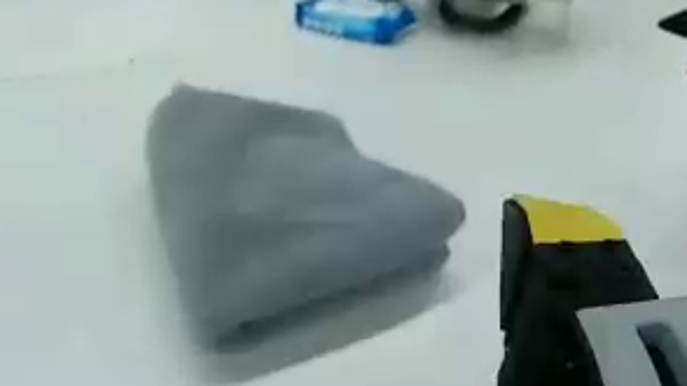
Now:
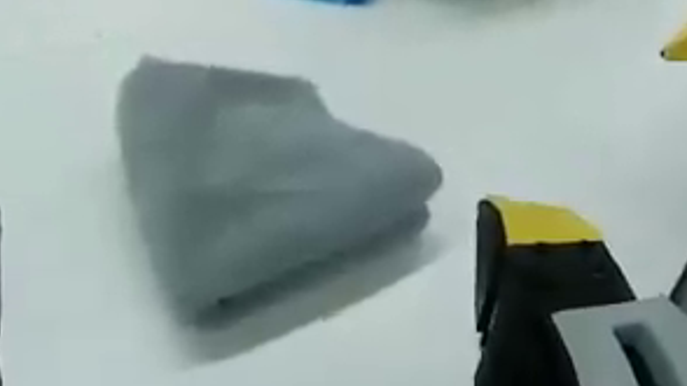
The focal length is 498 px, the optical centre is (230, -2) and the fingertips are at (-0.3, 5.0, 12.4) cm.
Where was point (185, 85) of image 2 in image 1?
[217, 114]
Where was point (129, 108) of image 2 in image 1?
[160, 135]
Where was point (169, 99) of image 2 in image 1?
[200, 127]
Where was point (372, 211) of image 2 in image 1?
[396, 245]
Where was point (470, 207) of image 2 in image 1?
[495, 211]
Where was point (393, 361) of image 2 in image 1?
out of view
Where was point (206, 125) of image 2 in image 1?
[237, 154]
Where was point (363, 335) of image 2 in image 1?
[382, 365]
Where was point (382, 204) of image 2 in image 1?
[405, 239]
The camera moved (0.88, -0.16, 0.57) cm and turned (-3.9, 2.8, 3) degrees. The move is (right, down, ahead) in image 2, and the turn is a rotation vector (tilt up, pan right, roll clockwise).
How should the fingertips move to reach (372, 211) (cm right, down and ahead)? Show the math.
In image 1: (396, 245)
Lens distortion: too large to triangulate
Estimated depth: about 24.6 cm
Right of the camera: about 7.8 cm
Down from the camera: about 11.7 cm
Offset = (right, down, depth) - fingertips = (7.8, 11.7, 24.6) - (-0.3, 5.0, 12.4) = (8.1, 6.7, 12.2) cm
Between the fingers? no
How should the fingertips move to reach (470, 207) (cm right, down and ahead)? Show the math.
In image 1: (495, 211)
Lens distortion: too large to triangulate
Estimated depth: about 28.5 cm
Right of the camera: about 16.2 cm
Down from the camera: about 14.0 cm
Offset = (right, down, depth) - fingertips = (16.2, 14.0, 28.5) - (-0.3, 5.0, 12.4) = (16.5, 9.0, 16.1) cm
Between the fingers? no
